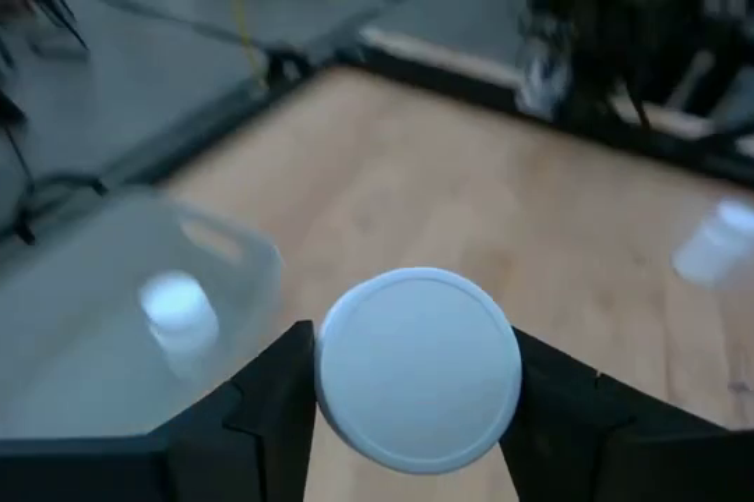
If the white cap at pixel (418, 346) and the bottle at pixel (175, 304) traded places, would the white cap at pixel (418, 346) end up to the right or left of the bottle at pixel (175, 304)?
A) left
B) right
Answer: A
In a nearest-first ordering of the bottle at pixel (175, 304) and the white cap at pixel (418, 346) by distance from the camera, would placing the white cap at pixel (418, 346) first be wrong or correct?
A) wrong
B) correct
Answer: B
